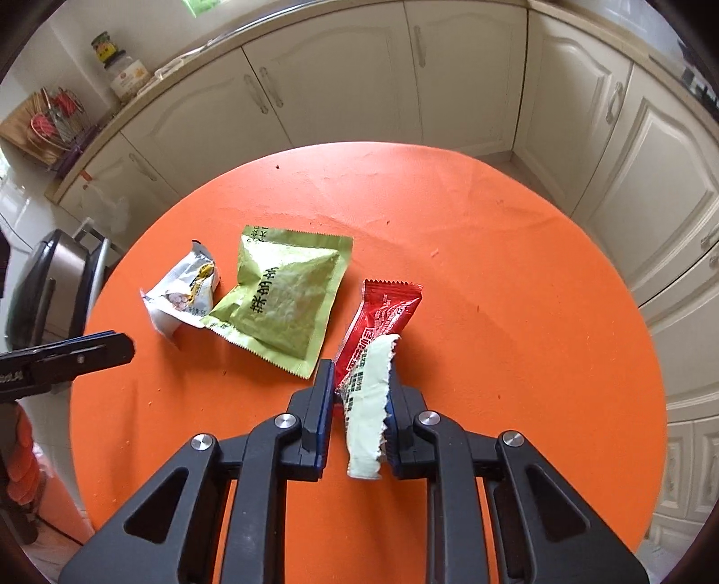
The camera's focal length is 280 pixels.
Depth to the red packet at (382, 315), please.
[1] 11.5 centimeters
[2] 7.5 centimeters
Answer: [1]
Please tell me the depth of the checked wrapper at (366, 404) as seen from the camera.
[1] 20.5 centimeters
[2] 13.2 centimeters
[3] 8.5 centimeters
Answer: [3]
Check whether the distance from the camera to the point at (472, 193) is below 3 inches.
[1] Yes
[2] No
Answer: [2]
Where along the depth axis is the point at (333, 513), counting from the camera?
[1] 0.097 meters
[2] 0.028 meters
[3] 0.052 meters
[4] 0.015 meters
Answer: [1]
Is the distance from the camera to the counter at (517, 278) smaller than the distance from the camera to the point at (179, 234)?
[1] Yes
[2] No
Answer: [1]
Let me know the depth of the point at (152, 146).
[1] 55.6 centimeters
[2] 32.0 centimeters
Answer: [1]
